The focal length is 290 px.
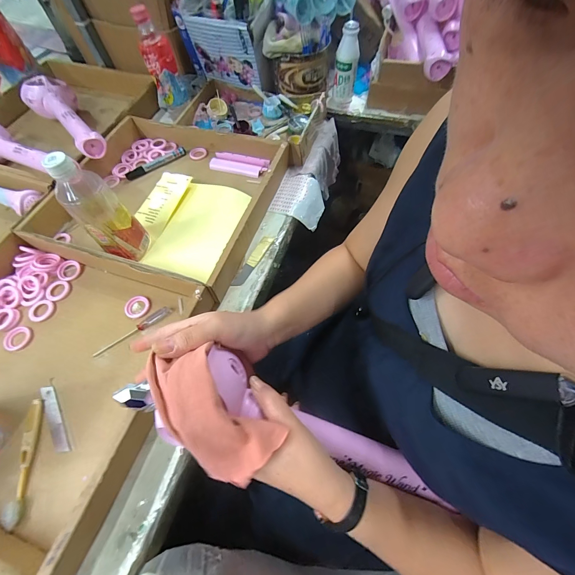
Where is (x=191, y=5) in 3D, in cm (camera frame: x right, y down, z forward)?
(-19.6, -57.3, 59.0)

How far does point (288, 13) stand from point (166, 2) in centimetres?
24.3

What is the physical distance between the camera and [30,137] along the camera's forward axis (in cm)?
68.2

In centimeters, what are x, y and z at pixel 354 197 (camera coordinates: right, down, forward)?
(23.2, -30.9, 100.1)

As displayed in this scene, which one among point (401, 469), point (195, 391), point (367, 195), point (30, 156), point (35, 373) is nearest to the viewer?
point (195, 391)

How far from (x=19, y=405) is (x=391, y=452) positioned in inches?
19.11

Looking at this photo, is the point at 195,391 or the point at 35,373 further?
the point at 35,373

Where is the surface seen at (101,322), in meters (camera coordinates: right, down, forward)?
(-0.290, 0.054, 0.453)

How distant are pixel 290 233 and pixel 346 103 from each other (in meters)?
0.405

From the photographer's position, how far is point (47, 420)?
1.258ft

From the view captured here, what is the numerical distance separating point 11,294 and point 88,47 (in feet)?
2.075

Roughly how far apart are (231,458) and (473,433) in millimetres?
194

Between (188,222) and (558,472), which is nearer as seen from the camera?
(558,472)

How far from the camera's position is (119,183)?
0.606 metres

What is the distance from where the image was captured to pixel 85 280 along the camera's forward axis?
49.3 centimetres

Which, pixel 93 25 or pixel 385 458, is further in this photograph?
pixel 93 25

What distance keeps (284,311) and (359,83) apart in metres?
0.718

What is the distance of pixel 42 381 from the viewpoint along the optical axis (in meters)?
0.412

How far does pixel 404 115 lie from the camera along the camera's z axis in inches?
26.39

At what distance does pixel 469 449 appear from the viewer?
0.693ft

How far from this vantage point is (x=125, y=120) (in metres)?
0.631

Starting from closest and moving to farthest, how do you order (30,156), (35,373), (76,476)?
(76,476)
(35,373)
(30,156)

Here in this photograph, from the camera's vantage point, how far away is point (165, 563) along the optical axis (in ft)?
0.987
